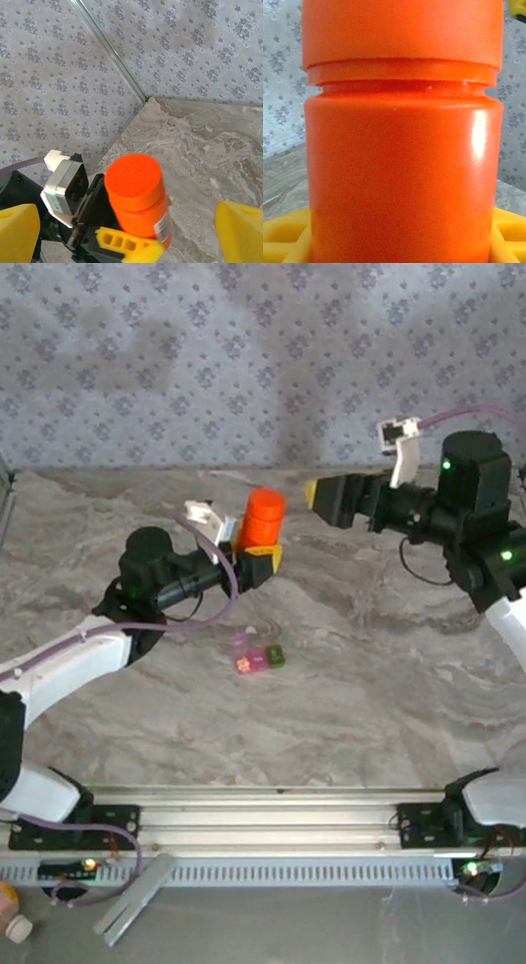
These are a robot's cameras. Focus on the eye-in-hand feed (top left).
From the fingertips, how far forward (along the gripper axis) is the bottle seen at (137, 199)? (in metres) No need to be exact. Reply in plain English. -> 0.06 m or so.
